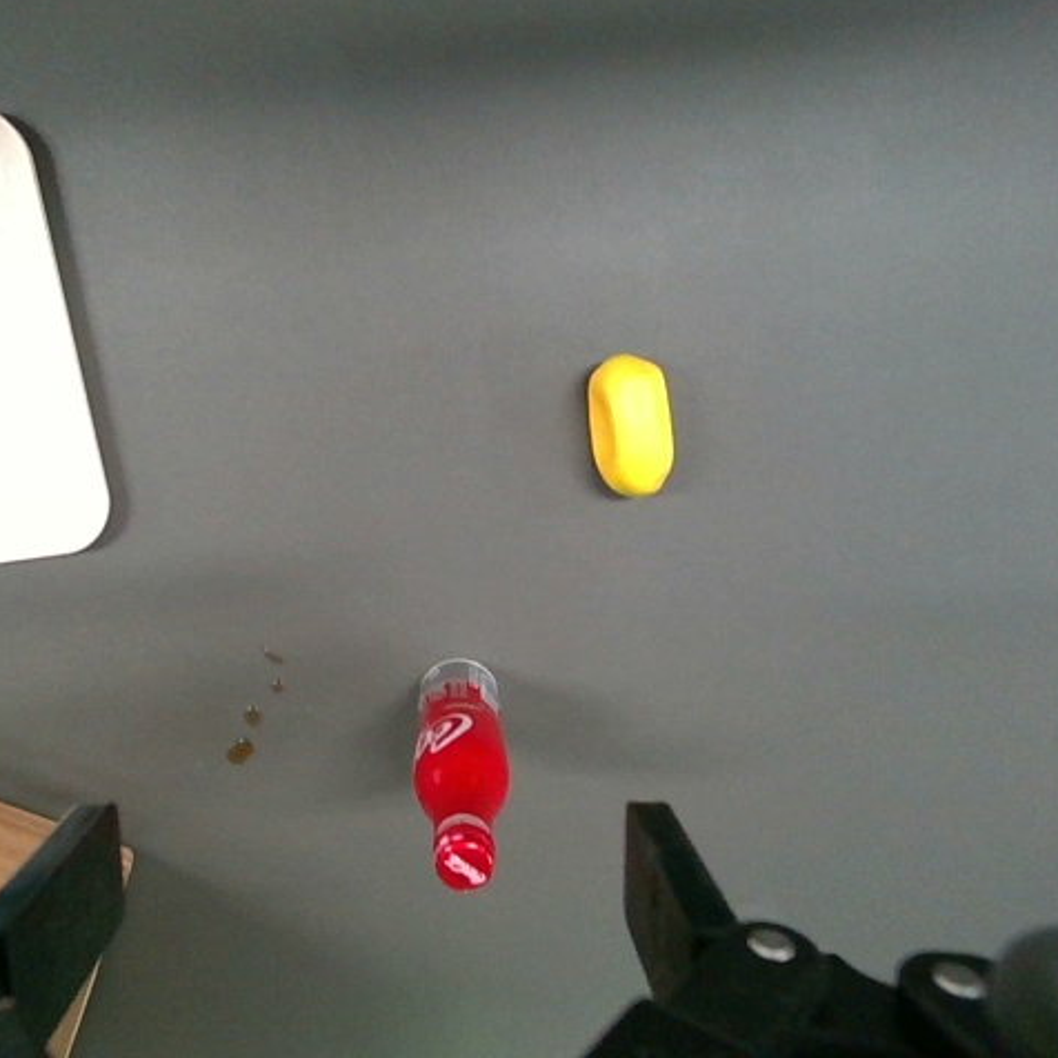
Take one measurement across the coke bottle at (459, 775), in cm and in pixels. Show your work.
True size ≈ 5.1 cm
Endpoints: (412, 775), (510, 775)
Size in pixels = 510 - 412 = 98 px
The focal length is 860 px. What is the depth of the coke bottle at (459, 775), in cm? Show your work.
Distance = focal length · true size / size in pixels = 860 · 5.1 / 98 = 44.8 cm
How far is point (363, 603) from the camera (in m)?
0.55
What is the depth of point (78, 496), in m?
0.54
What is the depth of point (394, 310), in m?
0.51
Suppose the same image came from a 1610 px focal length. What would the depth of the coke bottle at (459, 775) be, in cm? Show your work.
Distance = focal length · true size / size in pixels = 1610 · 5.1 / 98 = 83.8 cm
